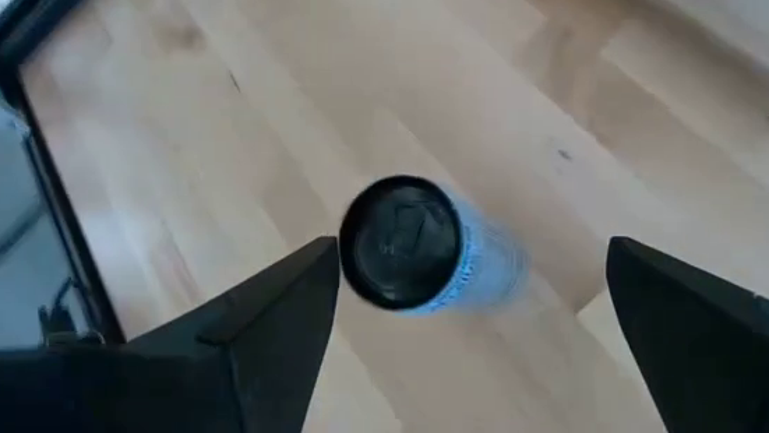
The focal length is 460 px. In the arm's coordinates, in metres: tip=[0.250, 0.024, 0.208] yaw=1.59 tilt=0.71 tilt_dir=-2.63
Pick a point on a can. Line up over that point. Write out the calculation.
Can: pixel (431, 259)
Spot straight below the gripper: (576, 285)
Gap right in the image ≈ -0.036 m
Gap up in the image ≈ 0.006 m
Image right, in the arm's axes = (cos(yaw), sin(yaw)) = (cos(1.59), sin(1.59)) = (-0.019, 1.000)
Image up, in the arm's axes = (-sin(yaw), cos(yaw)) = (-1.000, -0.019)
Move = gap right × image right + gap up × image up = -0.036 × (-0.019, 1.000) + 0.006 × (-1.000, -0.019) = (-0.005, -0.036) m
Goal = tip + move = (0.250, 0.024) + (-0.005, -0.036) = (0.245, -0.012) m
Length of the move = √((-0.005)² + (-0.036)²) = 0.036 m
Lined up already (within 0.02 m)? 0.036 ≥ 0.02, so no
